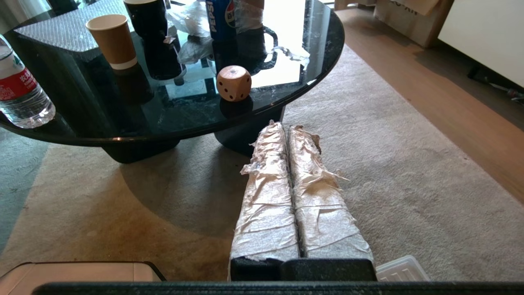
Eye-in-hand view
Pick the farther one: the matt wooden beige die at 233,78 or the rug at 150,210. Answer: rug
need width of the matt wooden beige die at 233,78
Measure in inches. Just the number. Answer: 2.5
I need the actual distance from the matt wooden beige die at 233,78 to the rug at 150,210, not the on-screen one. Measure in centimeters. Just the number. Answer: 59.4
